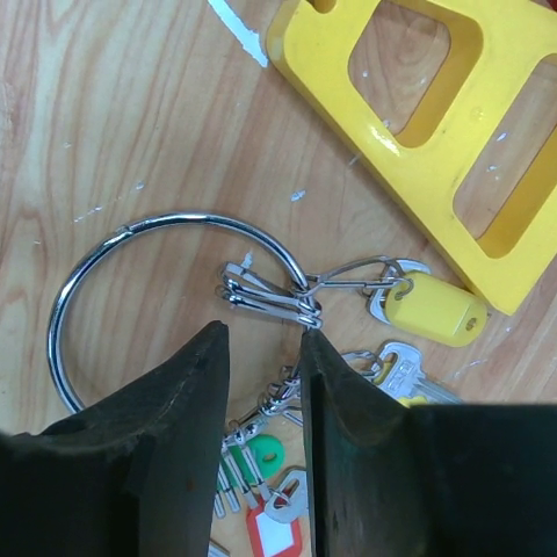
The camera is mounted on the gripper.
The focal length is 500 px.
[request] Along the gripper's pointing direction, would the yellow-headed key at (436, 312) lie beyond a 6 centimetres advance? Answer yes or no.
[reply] No
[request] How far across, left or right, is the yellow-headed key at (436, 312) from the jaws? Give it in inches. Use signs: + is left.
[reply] -2.5
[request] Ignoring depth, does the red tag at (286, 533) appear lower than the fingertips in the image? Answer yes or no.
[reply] Yes
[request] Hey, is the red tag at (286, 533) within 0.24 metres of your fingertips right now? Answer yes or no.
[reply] Yes
